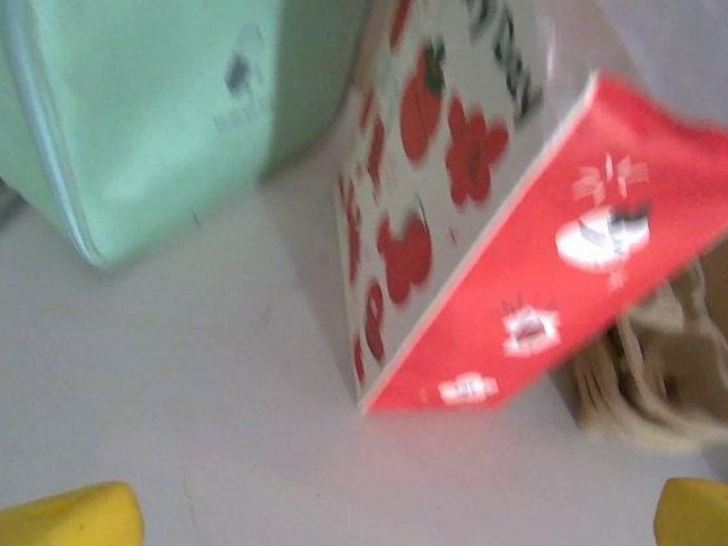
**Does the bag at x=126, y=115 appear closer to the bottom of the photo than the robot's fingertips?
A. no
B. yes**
A

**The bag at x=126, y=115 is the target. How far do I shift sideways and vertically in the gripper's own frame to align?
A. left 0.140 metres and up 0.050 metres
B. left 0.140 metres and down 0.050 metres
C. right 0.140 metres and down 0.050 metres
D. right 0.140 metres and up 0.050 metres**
A

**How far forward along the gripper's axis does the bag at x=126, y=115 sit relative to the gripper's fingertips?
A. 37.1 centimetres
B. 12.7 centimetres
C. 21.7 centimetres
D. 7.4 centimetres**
C

